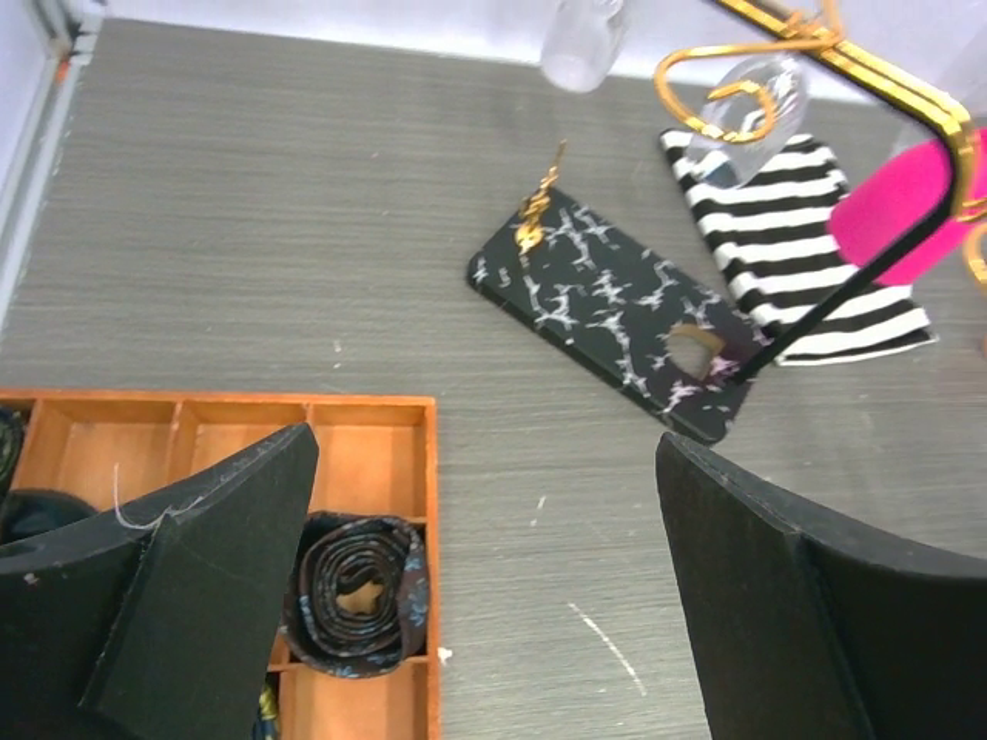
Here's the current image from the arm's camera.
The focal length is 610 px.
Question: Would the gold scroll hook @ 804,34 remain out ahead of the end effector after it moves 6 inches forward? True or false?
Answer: True

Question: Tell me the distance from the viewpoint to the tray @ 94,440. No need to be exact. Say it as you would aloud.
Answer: Seventeen inches

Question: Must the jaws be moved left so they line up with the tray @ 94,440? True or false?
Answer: True

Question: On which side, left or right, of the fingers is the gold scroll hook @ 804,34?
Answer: Right

